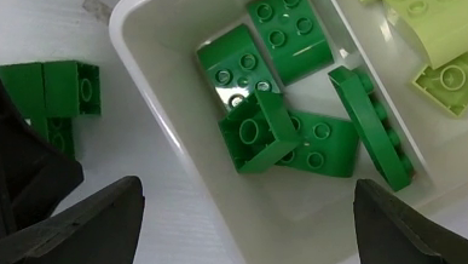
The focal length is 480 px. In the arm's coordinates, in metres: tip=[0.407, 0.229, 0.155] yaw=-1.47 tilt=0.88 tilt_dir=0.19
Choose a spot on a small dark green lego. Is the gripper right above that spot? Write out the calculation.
Small dark green lego: at (284, 19)
Where the gripper would land: (274, 166)
Offset right in the image ≈ 0.005 m
Offset up in the image ≈ 0.078 m
Image right, in the arm's axes = (cos(yaw), sin(yaw)) = (cos(-1.47), sin(-1.47)) = (0.101, -0.995)
Image up, in the arm's axes = (-sin(yaw), cos(yaw)) = (0.995, 0.101)
Move = offset right × image right + offset up × image up = 0.005 × (0.101, -0.995) + 0.078 × (0.995, 0.101) = (0.078, 0.003) m
New position = tip + move = (0.407, 0.229) + (0.078, 0.003) = (0.485, 0.232) m
Length of the move = √(0.078² + 0.003²) = 0.078 m
Lined up (within 0.02 m)? 0.078 ≥ 0.02, so no
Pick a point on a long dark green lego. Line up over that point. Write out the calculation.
Long dark green lego: at (354, 86)
Where the gripper would land: (274, 166)
Offset right in the image ≈ 0.039 m
Offset up in the image ≈ 0.039 m
Image right, in the arm's axes = (cos(yaw), sin(yaw)) = (cos(-1.47), sin(-1.47)) = (0.101, -0.995)
Image up, in the arm's axes = (-sin(yaw), cos(yaw)) = (0.995, 0.101)
Move = offset right × image right + offset up × image up = 0.039 × (0.101, -0.995) + 0.039 × (0.995, 0.101) = (0.043, -0.035) m
New position = tip + move = (0.407, 0.229) + (0.043, -0.035) = (0.450, 0.194) m
Length of the move = √(0.043² + (-0.035)²) = 0.055 m
Lined up already (within 0.02 m)? 0.055 ≥ 0.02, so no
